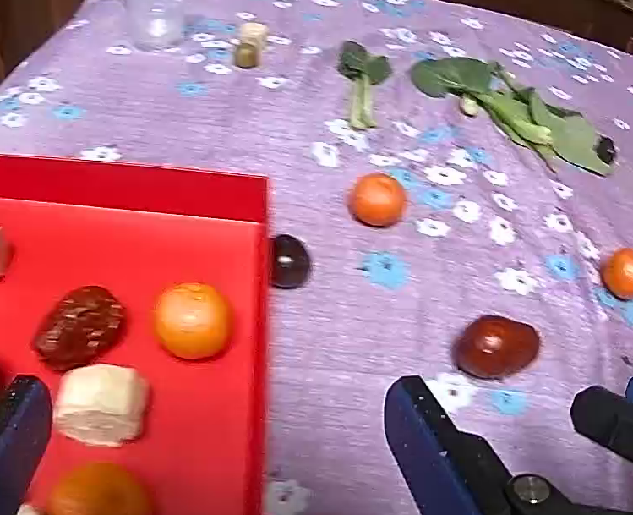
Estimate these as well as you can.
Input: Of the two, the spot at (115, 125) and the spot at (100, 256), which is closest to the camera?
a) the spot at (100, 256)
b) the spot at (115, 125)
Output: a
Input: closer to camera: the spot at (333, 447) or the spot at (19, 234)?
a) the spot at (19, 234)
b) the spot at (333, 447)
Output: b
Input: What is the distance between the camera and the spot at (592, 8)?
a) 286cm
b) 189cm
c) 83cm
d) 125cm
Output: d
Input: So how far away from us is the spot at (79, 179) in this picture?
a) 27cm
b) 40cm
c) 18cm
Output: a
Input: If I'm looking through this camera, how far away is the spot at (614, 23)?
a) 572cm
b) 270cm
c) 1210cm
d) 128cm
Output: d
